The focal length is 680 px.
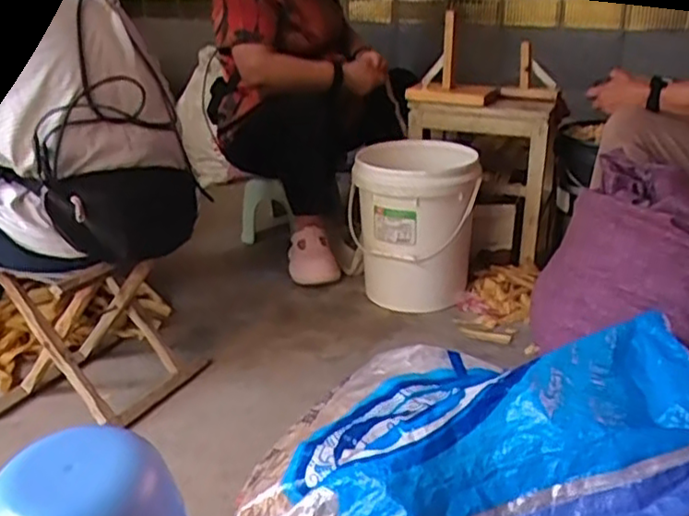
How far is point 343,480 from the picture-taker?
661 millimetres

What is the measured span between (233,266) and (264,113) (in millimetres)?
404

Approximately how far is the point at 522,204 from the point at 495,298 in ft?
0.796

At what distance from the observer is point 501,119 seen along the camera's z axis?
5.129 ft

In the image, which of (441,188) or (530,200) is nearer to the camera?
(441,188)

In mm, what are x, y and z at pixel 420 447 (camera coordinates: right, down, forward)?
(74, 186, 664)

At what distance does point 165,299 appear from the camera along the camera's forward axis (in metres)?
1.621

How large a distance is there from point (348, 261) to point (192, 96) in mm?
1132

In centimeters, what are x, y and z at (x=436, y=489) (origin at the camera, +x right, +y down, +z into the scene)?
(9.0, 22.5, 65.7)

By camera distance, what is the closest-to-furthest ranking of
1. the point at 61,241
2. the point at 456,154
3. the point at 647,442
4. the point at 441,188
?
the point at 647,442 < the point at 61,241 < the point at 441,188 < the point at 456,154

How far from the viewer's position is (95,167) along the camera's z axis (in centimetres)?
109.9

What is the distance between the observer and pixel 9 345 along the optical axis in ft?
4.680

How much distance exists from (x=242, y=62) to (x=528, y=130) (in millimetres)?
687

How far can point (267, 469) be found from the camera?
77.6 cm

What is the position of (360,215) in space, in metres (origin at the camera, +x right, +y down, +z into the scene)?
(0.036, -0.097, 1.537)

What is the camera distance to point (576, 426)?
0.643 meters

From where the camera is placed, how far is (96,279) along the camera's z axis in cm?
114.3

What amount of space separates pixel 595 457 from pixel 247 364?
87.4cm

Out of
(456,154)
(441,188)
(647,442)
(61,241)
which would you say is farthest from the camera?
(456,154)

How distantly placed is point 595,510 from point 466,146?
3.442ft

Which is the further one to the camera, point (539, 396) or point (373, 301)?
point (373, 301)

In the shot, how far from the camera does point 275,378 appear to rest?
52.17 inches
